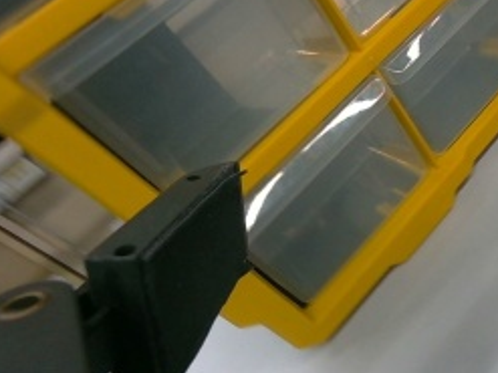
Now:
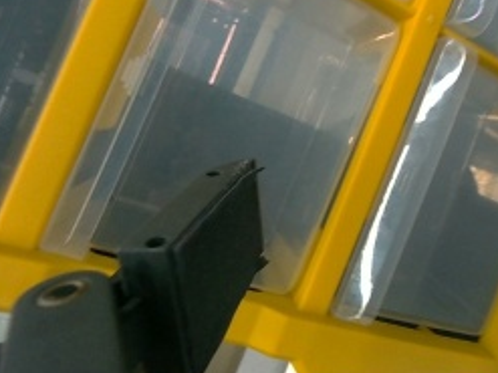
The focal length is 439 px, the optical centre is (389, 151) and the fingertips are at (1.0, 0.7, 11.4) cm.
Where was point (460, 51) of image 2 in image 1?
[381, 88]
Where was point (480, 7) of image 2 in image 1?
[405, 67]
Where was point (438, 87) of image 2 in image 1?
[357, 105]
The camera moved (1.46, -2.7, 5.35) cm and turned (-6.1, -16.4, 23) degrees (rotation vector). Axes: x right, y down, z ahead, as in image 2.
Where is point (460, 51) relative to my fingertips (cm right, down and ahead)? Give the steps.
Same point in image 1: (381, 88)
Lens distortion: small
With the camera's turn undone = (381, 88) rotated by (6.1, 16.4, -23) degrees = (472, 21)
Parallax in y = 21 - 51 = -30 px
Pixels from centre = 21 - 151 = -130 px
Depth = (focal length · move down - pixels from centre · move ahead) / parallax = (439 · (-2.7) - (-130) · 5.35) / (-30) = (-1185.3 - (-695.5)) / (-30) = -489.8 / (-30) = 16.3 cm
Right of the camera = (x - centre x) · depth / focal length = (460 - 389) · 16.3 / 439 = 2.6 cm
Down from the camera = (y - centre y) · depth / focal length = (51 - 151) · 16.3 / 439 = -3.7 cm
Offset = (right, down, depth) - fingertips = (2.6, -3.7, 16.3) - (1.0, 0.7, 11.4) = (1.6, -4.4, 4.9) cm
Would closing now pinch that exact spot? no
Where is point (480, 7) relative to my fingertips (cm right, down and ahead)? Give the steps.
Same point in image 1: (405, 67)
Lens distortion: small
With the camera's turn undone = (405, 67) rotated by (6.1, 16.4, -23) degrees = (487, -12)
Parallax in y = -12 - 7 = -19 px
Pixels from centre = -12 - 151 = -163 px
Depth = (focal length · move down - pixels from centre · move ahead) / parallax = (439 · (-2.7) - (-163) · 5.35) / (-19) = (-1185.3 - (-872.05)) / (-19) = -313.25 / (-19) = 16.5 cm
Right of the camera = (x - centre x) · depth / focal length = (480 - 389) · 16.5 / 439 = 3.4 cm
Down from the camera = (y - centre y) · depth / focal length = (7 - 151) · 16.5 / 439 = -5.4 cm
Offset = (right, down, depth) - fingertips = (3.4, -5.4, 16.5) - (1.0, 0.7, 11.4) = (2.4, -6.1, 5.1) cm
Would closing now pinch that exact spot? no
